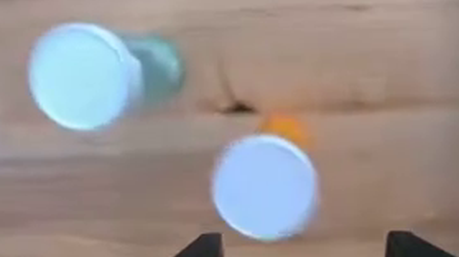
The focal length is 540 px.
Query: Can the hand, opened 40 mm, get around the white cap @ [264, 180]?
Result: yes
